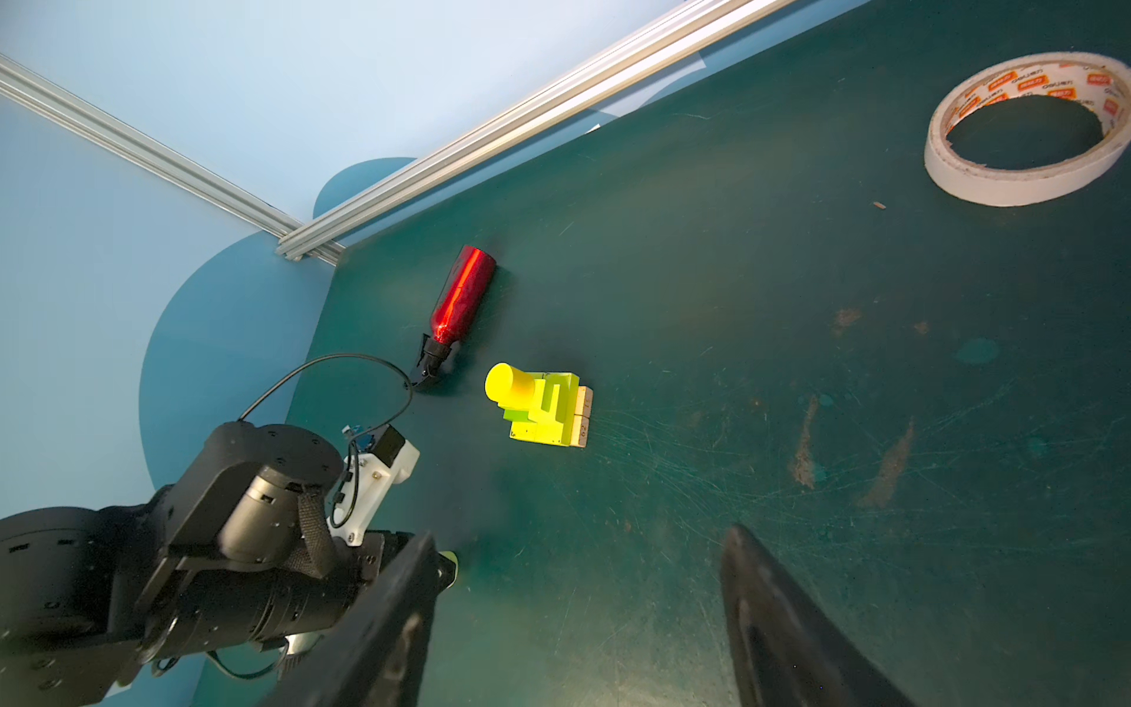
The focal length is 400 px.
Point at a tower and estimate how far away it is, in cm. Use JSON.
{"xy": [542, 410], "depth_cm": 34.0}
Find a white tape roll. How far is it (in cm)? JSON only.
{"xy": [1028, 128], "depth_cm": 26.6}
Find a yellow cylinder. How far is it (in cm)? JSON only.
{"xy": [508, 382], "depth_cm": 32.6}
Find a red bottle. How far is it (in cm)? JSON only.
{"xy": [461, 293], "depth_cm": 48.5}
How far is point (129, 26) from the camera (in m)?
0.477
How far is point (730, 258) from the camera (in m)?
0.350
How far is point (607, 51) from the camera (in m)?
0.409
